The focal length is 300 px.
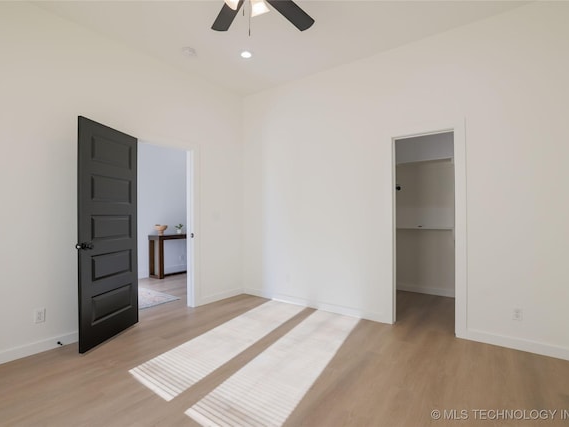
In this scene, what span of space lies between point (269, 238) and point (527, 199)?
3120 mm

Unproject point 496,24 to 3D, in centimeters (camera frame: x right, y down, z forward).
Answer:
(202, -180, 280)

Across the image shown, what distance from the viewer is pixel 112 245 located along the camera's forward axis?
312cm

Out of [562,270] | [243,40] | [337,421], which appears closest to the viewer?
[337,421]

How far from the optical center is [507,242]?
9.01 feet

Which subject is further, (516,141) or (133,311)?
(133,311)

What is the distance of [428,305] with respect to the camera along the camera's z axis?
405 centimetres

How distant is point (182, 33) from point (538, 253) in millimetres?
4077

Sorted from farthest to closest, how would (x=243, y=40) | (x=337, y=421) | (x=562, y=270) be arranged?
(x=243, y=40) → (x=562, y=270) → (x=337, y=421)

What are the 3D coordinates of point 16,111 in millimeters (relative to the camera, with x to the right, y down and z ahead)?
(-2345, -894, 2710)

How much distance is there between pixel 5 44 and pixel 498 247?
187 inches

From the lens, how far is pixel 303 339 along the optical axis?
3.01 m

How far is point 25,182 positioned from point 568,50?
192 inches

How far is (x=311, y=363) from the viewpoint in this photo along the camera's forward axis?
8.25 feet

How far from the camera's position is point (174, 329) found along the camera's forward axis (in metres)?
3.34

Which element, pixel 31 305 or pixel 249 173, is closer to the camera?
pixel 31 305

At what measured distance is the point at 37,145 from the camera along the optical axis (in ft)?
9.28

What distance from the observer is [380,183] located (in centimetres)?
348

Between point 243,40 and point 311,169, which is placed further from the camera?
point 311,169

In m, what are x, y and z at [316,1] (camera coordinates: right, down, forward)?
(0.29, -1.89, 2.67)

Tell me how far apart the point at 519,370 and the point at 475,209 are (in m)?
1.41

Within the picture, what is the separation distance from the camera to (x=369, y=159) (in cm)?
357

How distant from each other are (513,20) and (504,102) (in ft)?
2.46
